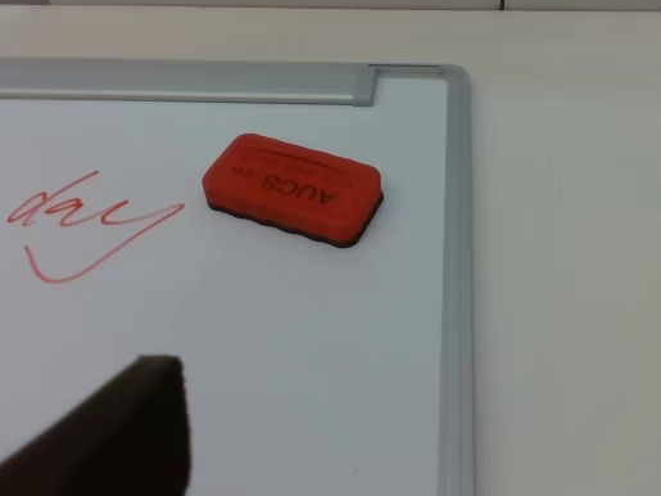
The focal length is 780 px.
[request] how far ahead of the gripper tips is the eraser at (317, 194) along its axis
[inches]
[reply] Around 12.7 in forward.
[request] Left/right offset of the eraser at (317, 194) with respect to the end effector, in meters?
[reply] I'd say 0.049 m to the left.
